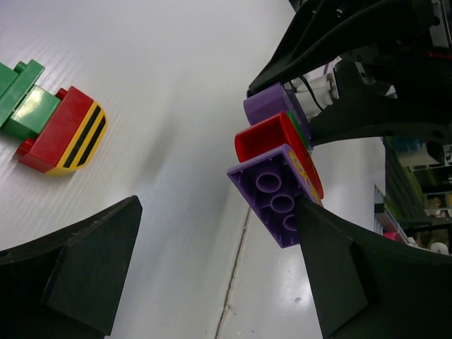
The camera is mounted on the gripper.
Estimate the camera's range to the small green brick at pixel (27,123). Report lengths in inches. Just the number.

7.4

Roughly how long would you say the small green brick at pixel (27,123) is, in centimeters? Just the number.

3.9

